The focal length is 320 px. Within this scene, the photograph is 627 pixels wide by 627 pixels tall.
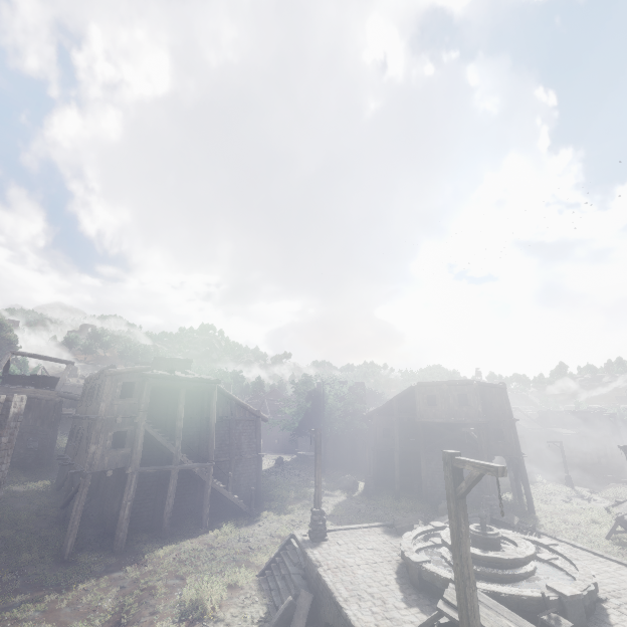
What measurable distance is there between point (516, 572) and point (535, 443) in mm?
51534

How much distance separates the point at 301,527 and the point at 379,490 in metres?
11.4

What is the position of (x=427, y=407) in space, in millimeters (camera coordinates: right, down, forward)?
(9325, 7814, 26346)

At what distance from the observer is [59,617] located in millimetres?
12296

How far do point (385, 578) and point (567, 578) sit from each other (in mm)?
5854

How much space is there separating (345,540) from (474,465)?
37.3 ft

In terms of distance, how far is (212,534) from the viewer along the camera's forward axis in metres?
19.3

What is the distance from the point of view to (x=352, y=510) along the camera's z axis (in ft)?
80.4

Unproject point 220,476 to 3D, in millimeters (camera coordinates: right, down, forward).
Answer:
(-6895, 12202, 23829)

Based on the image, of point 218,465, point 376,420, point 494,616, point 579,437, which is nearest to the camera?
point 494,616

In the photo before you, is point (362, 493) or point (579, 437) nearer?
point (362, 493)

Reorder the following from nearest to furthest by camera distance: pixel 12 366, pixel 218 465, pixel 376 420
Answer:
pixel 218 465
pixel 376 420
pixel 12 366

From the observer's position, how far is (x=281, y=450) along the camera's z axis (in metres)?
52.3

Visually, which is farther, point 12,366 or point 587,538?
point 12,366

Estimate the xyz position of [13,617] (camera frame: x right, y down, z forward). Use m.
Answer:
(-11.12, 11.32, 11.93)

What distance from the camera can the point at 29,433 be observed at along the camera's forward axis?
85.9ft

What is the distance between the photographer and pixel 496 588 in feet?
30.9

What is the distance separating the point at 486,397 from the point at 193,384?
23.4 m

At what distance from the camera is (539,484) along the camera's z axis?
36451mm

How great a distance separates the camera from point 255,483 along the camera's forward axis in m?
25.5

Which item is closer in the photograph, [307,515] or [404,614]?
[404,614]

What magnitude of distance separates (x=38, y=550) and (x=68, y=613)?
6.10m

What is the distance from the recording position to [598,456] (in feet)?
179
